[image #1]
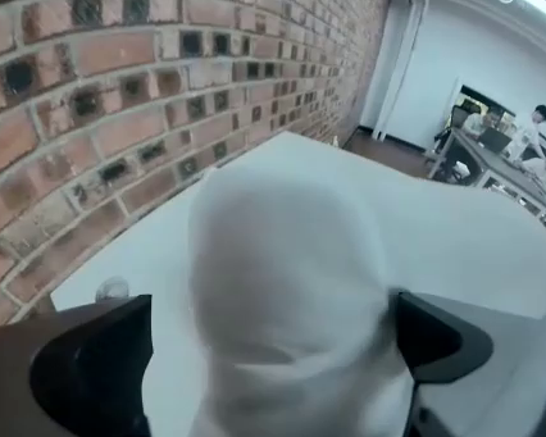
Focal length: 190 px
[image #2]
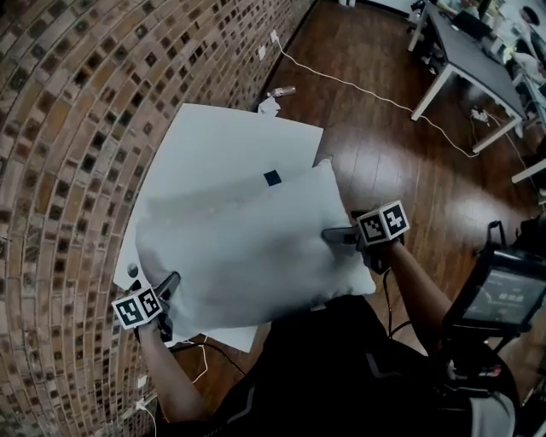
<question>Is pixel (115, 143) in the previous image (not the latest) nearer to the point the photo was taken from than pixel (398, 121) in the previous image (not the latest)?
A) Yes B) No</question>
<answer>A</answer>
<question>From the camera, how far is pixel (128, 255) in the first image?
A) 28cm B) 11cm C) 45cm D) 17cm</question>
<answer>A</answer>
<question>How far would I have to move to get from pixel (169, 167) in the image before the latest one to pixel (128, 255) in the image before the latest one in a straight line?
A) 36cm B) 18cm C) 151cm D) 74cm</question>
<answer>B</answer>
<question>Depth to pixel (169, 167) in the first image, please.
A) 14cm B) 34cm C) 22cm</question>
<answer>B</answer>
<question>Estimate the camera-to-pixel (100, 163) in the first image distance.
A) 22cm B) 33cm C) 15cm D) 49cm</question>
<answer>A</answer>
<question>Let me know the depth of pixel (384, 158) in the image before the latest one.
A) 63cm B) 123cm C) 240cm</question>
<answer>C</answer>
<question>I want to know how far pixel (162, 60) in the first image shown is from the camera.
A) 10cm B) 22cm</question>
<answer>B</answer>
